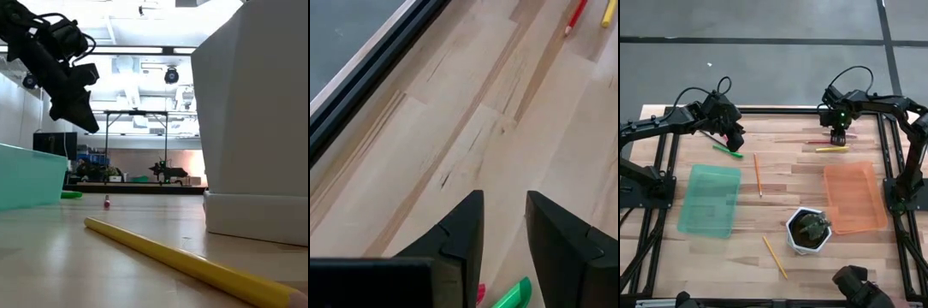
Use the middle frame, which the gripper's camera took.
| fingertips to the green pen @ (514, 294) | 1.3cm right, 11.6cm down, 6.5cm forward |
